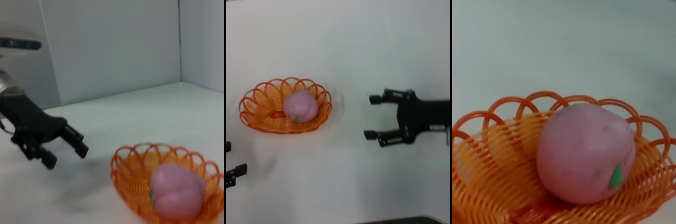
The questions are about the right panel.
To grasp the peach at (584, 152), what opening width is needed? No need to be exact. Don't use digits. Answer: Fifty-seven millimetres.
Looking at this photo, what's the depth of the basket at (478, 212)? No need to be exact. Don't use digits. Answer: Two hundred seventy-three millimetres.
